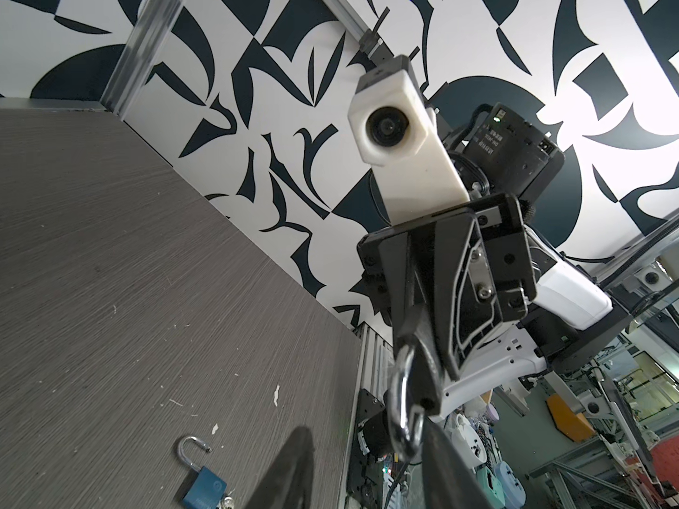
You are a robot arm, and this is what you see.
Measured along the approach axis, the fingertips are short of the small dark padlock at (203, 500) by 13.2cm.
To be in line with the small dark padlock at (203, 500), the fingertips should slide 16.9cm left.
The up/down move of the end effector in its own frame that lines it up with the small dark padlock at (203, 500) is 26.7cm down.
